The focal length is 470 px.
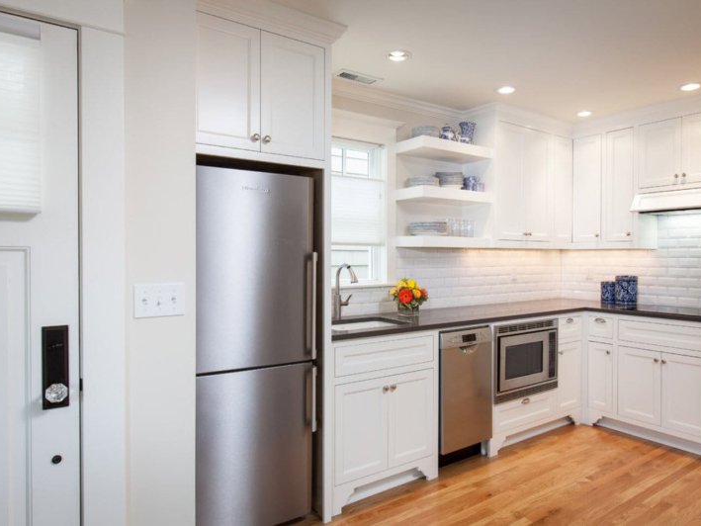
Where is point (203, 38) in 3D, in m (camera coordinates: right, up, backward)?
(-0.67, 1.03, -2.19)

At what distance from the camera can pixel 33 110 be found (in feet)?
5.31

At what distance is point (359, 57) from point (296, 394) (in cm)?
206

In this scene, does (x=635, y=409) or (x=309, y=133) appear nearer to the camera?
(x=309, y=133)

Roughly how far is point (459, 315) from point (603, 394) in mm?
1533

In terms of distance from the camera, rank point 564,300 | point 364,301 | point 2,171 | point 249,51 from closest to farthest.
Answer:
point 2,171, point 249,51, point 364,301, point 564,300

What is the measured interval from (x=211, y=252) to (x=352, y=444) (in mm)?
1329

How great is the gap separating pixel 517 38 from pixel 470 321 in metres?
1.76

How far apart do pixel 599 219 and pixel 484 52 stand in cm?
216

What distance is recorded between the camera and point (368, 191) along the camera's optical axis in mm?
3558

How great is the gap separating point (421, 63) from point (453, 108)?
39.4 inches

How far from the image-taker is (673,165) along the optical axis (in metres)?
3.73

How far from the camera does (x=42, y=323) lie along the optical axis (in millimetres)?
1638

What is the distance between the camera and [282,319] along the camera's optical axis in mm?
2377

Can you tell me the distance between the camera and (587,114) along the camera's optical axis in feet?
13.4

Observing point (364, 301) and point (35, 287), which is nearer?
point (35, 287)

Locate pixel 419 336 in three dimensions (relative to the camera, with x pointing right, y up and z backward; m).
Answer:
(0.43, -0.46, -2.92)

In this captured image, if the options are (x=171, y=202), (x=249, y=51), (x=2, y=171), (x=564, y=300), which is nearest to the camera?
(x=2, y=171)

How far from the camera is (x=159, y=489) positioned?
1904 millimetres

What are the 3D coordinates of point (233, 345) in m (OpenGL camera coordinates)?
(-0.54, -0.39, -2.23)

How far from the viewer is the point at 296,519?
254cm

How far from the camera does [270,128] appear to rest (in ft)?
7.80

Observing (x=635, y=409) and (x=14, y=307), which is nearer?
(x=14, y=307)
